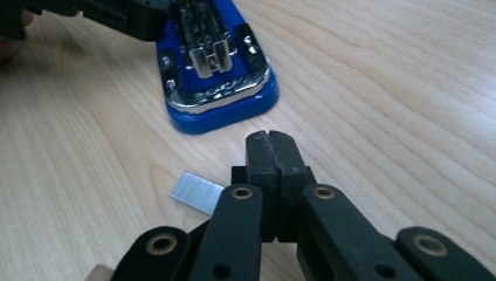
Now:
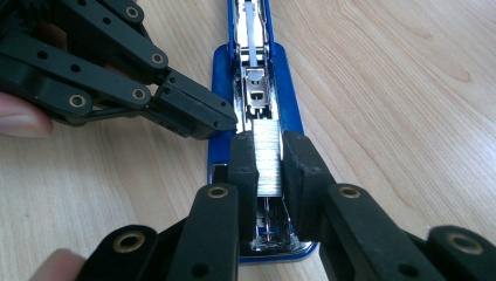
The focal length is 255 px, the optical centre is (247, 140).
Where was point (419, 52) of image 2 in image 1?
out of view
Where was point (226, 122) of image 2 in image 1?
[158, 2]
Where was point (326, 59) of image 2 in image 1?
out of view
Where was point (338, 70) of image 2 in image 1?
out of view
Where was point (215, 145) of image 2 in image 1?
[161, 42]
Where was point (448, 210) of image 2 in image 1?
[396, 39]
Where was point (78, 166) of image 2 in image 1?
[38, 105]
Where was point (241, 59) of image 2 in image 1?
out of view
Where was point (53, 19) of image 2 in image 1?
out of view
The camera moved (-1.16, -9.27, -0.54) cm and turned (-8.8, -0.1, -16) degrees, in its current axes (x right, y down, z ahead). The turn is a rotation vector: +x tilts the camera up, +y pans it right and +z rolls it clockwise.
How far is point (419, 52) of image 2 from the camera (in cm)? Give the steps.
Match in image 1: out of view, so can't triangulate
Estimated depth ≈ 18.3 cm
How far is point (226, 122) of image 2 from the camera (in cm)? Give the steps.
Match in image 1: (158, 2)
Lens distortion: small
With the camera's turn undone = (158, 2) rotated by (8.8, 0.1, 16) degrees = (201, -76)
Disparity in y = -76 − 122 = -198 px
Pixels from centre = -76 − 140 = -216 px
Depth = (focal length × move down − pixels from centre × move ahead) ÷ disparity = (255 × (-9.27) − (-216) × (-0.54)) ÷ (-198) = (-2363.85 − 116.64) ÷ (-198) = -2480.49 ÷ (-198) = 12.5 cm
